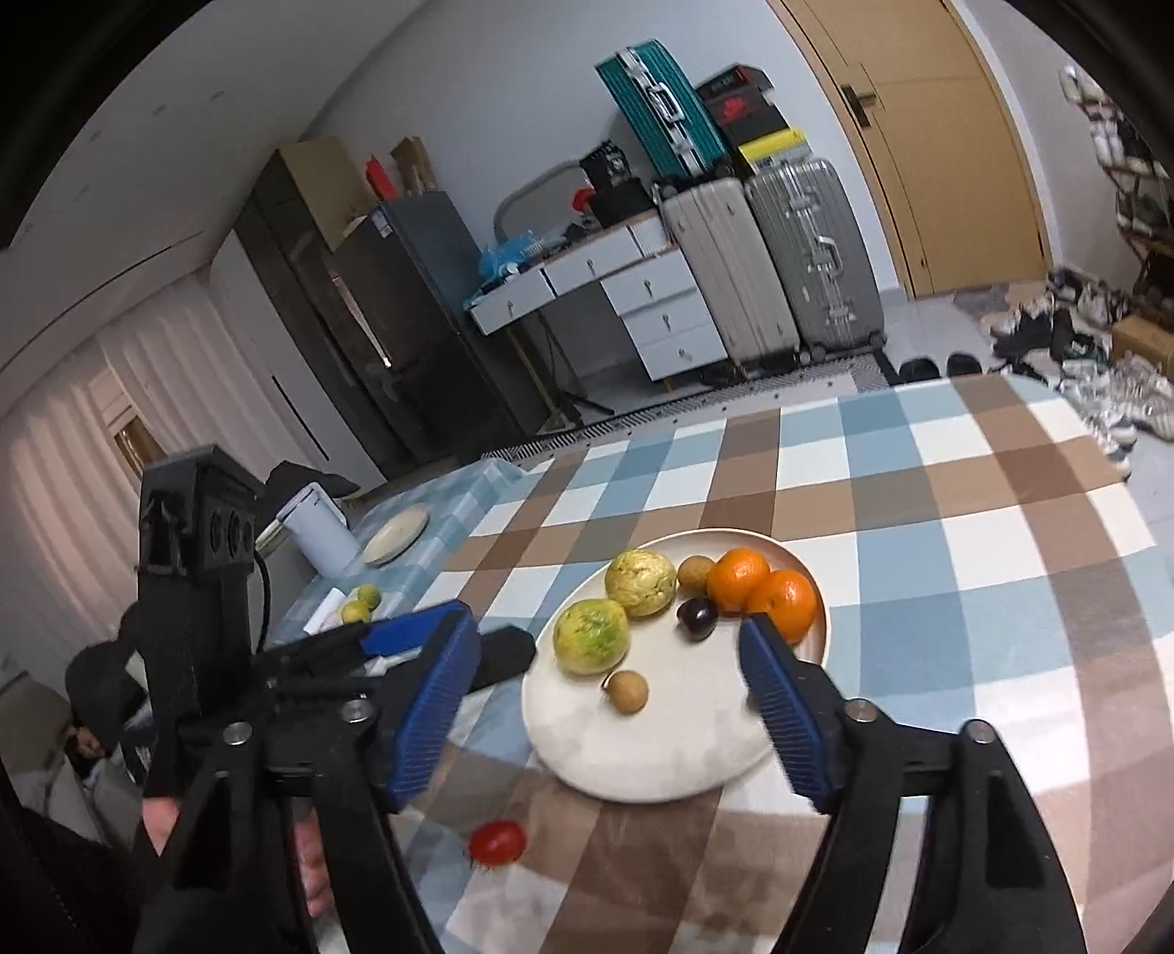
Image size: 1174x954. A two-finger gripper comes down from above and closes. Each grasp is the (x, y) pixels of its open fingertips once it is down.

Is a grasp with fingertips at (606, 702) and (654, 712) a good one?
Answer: Yes

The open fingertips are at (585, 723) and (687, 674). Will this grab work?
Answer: Yes

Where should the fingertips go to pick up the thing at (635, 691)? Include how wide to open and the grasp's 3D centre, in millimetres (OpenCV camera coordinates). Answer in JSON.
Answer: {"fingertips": [[606, 722], [663, 676]], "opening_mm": 46, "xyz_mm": [17, 118, 261]}

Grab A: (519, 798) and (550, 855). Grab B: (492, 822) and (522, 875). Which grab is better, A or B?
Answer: B

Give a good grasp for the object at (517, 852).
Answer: [[473, 875], [543, 820]]

